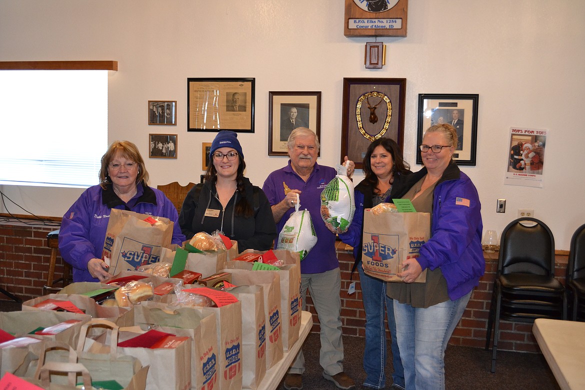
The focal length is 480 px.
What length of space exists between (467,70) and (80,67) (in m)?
3.19

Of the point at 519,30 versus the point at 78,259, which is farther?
the point at 519,30

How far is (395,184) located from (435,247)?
0.59 meters

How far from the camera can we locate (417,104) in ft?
12.3

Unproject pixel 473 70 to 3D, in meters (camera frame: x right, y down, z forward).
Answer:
(1.37, -0.94, 3.65)

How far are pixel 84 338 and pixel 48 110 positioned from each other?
12.8ft

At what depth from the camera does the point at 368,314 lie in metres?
2.82

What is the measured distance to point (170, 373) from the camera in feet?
3.23

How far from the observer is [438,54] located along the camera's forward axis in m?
3.68

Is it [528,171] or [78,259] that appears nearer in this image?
[78,259]

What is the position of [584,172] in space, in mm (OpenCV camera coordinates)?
(2168, -169, 3596)

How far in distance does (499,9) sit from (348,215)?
2317 mm

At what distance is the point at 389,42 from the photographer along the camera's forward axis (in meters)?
3.74

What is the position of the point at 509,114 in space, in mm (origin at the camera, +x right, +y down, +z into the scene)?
(1632, -608, 3643)

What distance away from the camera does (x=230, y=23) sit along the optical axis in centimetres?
395

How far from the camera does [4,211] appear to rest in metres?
4.50

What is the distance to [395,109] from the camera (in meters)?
3.76

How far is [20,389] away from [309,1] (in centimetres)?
357

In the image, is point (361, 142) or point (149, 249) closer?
point (149, 249)

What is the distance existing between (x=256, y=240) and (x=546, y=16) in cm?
285

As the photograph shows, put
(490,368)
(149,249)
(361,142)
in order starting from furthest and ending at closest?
1. (361,142)
2. (490,368)
3. (149,249)

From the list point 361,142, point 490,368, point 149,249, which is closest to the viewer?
point 149,249

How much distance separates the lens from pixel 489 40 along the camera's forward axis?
362cm
